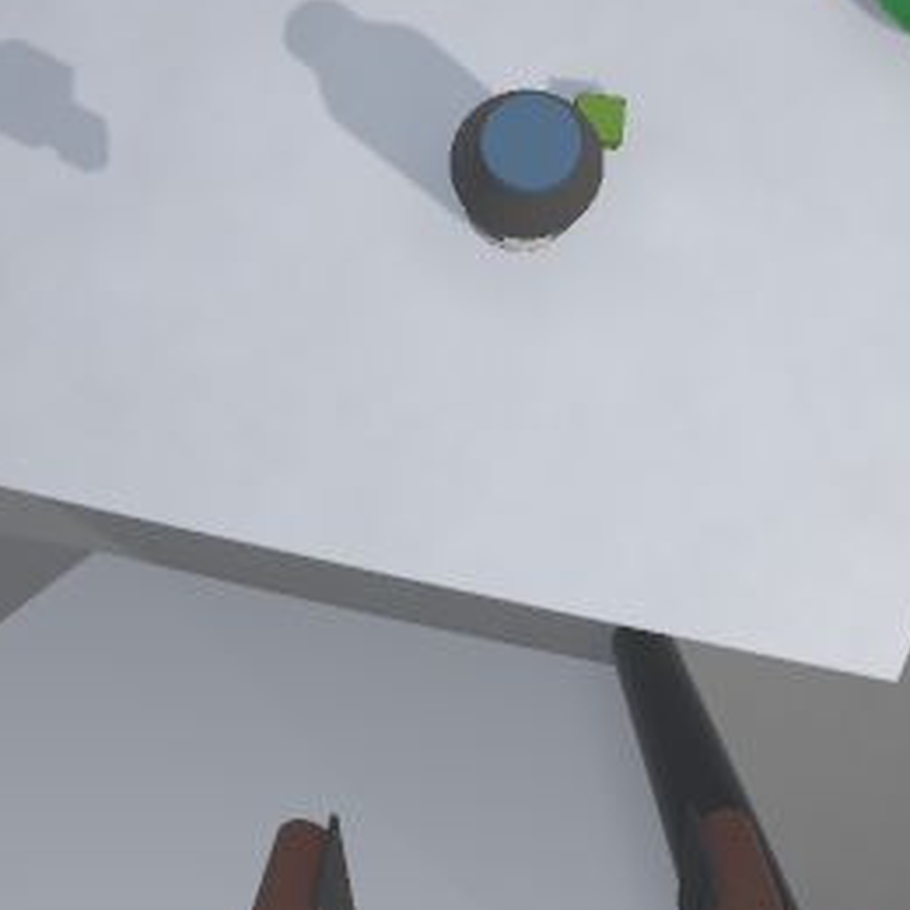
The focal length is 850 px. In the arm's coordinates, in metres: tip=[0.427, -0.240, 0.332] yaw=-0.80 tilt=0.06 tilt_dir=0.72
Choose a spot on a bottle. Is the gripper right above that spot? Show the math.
Bottle: at (526, 162)
Going straight down, the gripper lands at: (503, 465)
Gap right in the image ~ 0.008 m
Gap up in the image ~ 0.123 m
Image right, in the arm's axes = (cos(yaw), sin(yaw)) = (cos(-0.80), sin(-0.80)) = (0.697, -0.717)
Image up, in the arm's axes = (-sin(yaw), cos(yaw)) = (0.717, 0.697)
Move = gap right * image right + gap up * image up = 0.008 * (0.697, -0.717) + 0.123 * (0.717, 0.697) = (0.094, 0.080) m
Goal = tip + move = (0.427, -0.240) + (0.094, 0.080) = (0.521, -0.160) m
Distance to move = sqrt(0.094**2 + 0.080**2) = 0.123 m
Lined up (within 0.02 m)? 0.123 >= 0.02, so no
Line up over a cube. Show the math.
Cube: at (603, 117)
Going straight down, the gripper lands at: (503, 465)
Gap right in the image ~ 0.047 m
Gap up in the image ~ 0.163 m
Image right, in the arm's axes = (cos(yaw), sin(yaw)) = (cos(-0.80), sin(-0.80)) = (0.697, -0.717)
Image up, in the arm's axes = (-sin(yaw), cos(yaw)) = (0.717, 0.697)
Move = gap right * image right + gap up * image up = 0.047 * (0.697, -0.717) + 0.163 * (0.717, 0.697) = (0.150, 0.080) m
Goal = tip + move = (0.427, -0.240) + (0.150, 0.080) = (0.577, -0.160) m
Distance to move = sqrt(0.150**2 + 0.080**2) = 0.170 m
Lined up already (within 0.02 m)? 0.170 >= 0.02, so no
